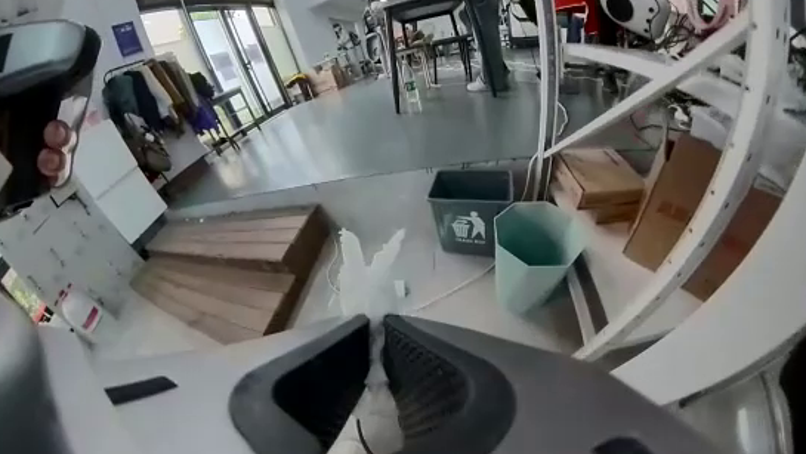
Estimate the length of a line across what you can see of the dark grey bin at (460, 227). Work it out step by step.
Real size ≈ 31.2 cm
Opposite edges: (471, 170), (471, 255)
Apparent size = 255 - 170 = 85 px
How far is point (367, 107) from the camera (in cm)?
204.7
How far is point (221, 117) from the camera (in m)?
2.97
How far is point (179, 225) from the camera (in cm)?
149.1
